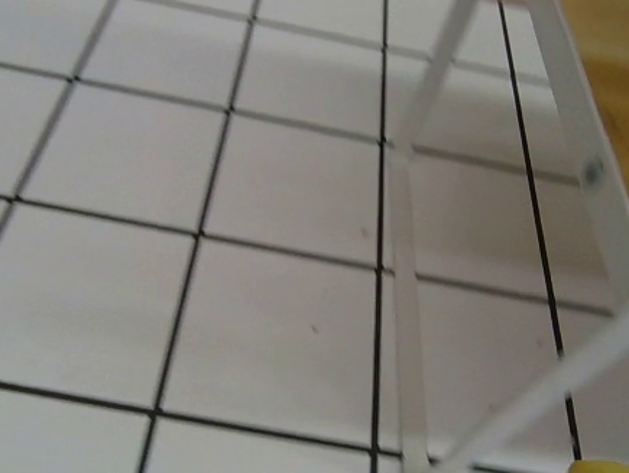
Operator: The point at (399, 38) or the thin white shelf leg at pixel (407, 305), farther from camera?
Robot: The point at (399, 38).
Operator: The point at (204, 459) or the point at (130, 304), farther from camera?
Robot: The point at (130, 304).
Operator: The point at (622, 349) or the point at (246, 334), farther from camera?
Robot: The point at (246, 334).
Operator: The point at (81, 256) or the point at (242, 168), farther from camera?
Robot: The point at (242, 168).
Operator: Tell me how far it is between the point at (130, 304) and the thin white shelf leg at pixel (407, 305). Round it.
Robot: Approx. 6 inches.
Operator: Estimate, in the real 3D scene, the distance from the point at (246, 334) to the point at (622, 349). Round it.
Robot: Approx. 7 inches.
